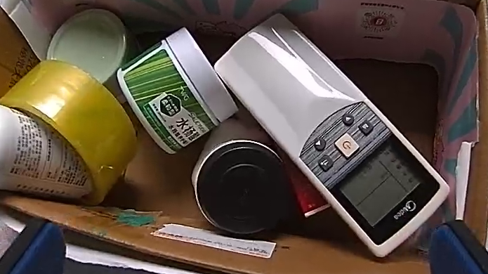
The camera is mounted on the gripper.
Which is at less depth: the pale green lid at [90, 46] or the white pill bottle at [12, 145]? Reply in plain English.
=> Between the white pill bottle at [12, 145] and the pale green lid at [90, 46], the nearer to the camera turns out to be the white pill bottle.
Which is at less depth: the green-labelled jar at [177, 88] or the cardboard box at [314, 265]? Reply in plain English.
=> Between the cardboard box at [314, 265] and the green-labelled jar at [177, 88], the nearer to the camera turns out to be the cardboard box.
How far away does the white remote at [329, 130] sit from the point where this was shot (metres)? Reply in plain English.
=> The white remote at [329, 130] appears at a camera distance of 0.235 m.
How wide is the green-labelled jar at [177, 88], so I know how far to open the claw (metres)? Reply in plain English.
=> The breadth of the green-labelled jar at [177, 88] is about 0.055 m.
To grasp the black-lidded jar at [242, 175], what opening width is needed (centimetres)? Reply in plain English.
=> Edge to edge, the black-lidded jar at [242, 175] spans 5.4 cm.
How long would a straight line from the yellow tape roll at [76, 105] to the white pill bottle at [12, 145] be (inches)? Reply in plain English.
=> A straight line from the yellow tape roll at [76, 105] to the white pill bottle at [12, 145] would be 1.8 in long.
